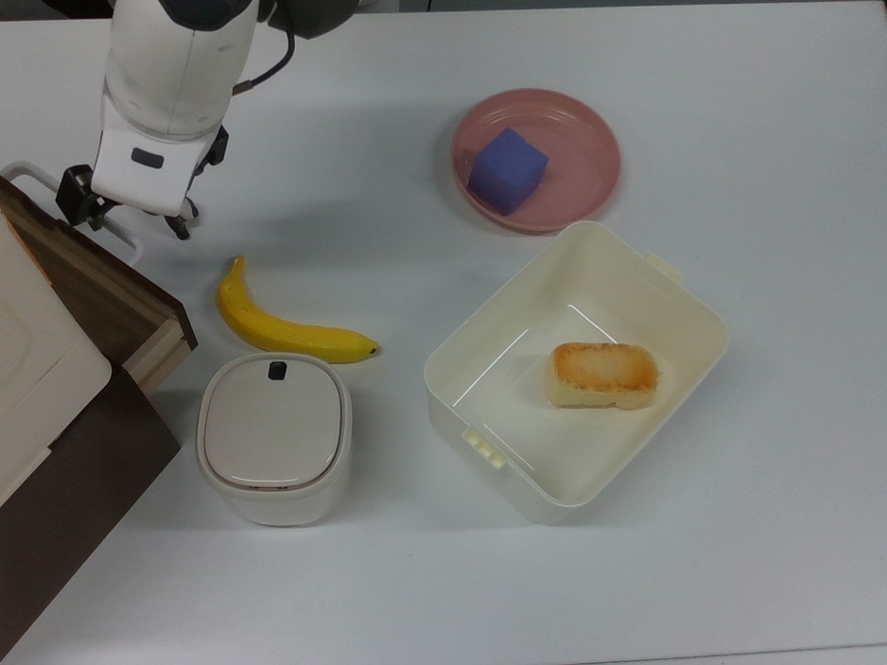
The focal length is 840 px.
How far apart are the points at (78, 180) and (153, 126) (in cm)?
13.0
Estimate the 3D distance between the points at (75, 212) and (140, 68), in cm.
21.8
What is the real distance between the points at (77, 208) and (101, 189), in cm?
11.9
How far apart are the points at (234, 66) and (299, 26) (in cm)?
9.6
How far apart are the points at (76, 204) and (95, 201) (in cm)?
4.2
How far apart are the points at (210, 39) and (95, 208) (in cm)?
28.1
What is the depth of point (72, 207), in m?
0.701
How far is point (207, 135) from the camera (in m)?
0.614
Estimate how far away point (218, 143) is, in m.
0.742
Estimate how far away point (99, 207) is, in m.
0.725
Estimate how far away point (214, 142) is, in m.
0.737
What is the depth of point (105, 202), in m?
0.722
